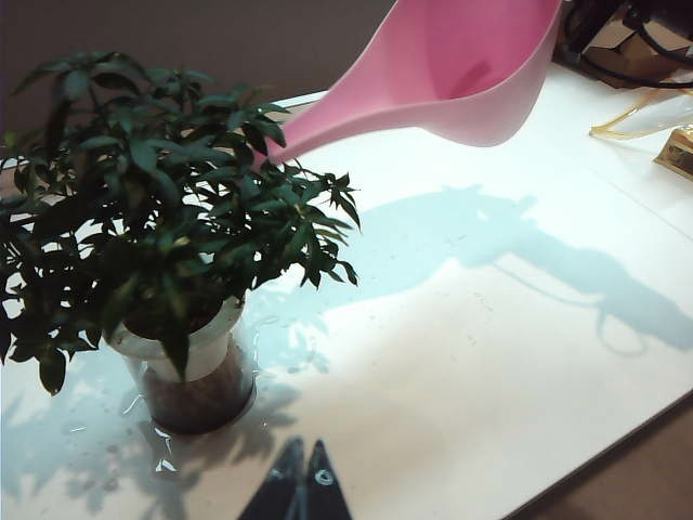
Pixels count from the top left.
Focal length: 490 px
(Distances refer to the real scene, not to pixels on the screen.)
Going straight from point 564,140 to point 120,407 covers 78.1cm.
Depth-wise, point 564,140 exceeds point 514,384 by 34.4cm.
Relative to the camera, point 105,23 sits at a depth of 65.0cm.
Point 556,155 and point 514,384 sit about 46.3cm from each other.
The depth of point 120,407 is 46.9cm.
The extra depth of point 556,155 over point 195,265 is 59.9cm.
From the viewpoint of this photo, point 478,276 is 61.3cm away.
